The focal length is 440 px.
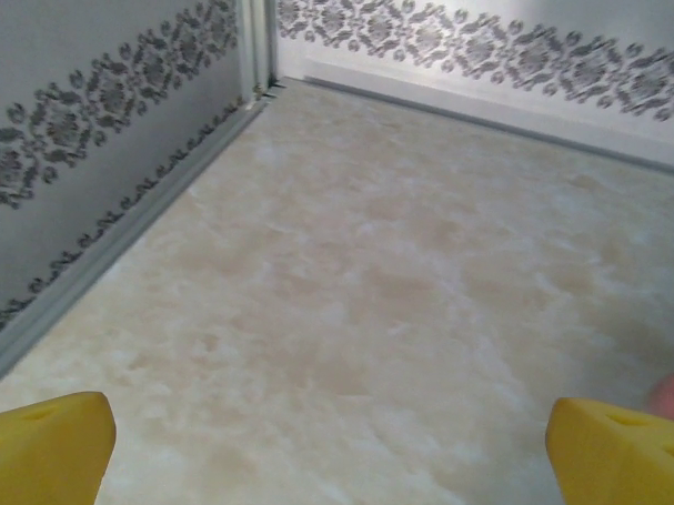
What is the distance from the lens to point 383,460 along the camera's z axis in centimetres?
26.1

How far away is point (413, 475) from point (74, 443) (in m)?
0.222

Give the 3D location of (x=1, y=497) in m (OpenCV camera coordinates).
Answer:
(-0.050, 0.036, 0.063)

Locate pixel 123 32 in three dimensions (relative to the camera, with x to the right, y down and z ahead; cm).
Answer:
(-19.0, -19.6, 38.4)

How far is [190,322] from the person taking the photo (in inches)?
12.47

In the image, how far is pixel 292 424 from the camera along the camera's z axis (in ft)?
0.892

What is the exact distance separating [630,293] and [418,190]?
202mm

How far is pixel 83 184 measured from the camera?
389mm

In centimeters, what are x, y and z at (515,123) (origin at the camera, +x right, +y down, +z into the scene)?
(22.0, -15.8, 54.2)

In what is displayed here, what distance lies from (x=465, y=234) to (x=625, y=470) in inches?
13.25

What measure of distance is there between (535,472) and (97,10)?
1.530 ft

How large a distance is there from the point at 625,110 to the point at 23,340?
2.059ft

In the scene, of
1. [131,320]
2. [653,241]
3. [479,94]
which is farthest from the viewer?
[479,94]

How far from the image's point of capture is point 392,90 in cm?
56.8

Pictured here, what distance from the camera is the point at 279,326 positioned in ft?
1.048

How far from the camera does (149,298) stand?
0.329 m

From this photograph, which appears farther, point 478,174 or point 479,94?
point 479,94

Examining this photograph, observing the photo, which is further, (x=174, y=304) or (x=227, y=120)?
(x=227, y=120)

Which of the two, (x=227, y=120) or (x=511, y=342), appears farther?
(x=227, y=120)

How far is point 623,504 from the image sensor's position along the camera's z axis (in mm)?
72

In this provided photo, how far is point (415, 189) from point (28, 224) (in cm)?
34.4

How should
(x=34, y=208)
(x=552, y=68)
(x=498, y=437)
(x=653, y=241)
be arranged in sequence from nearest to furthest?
(x=498, y=437) < (x=34, y=208) < (x=653, y=241) < (x=552, y=68)

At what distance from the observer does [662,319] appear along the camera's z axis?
13.66 inches
